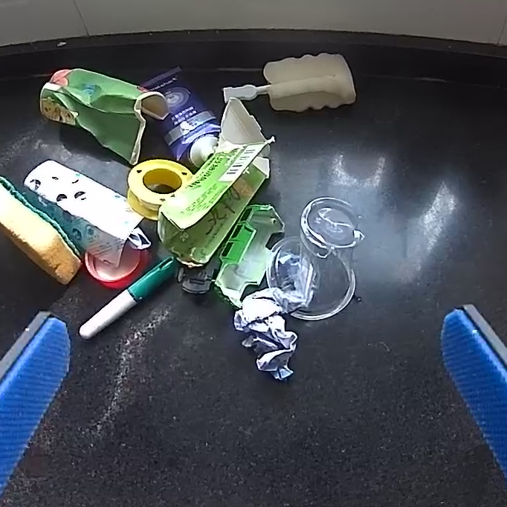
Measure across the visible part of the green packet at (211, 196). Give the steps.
Physical span ≈ 10.4 cm
Endpoints: (171, 254), (248, 144)
Span in the image = √((248 - 171)² + (254 - 144)²) = 134 px
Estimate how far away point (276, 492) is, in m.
0.26
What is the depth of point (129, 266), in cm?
34.8
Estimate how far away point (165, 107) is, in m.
0.43
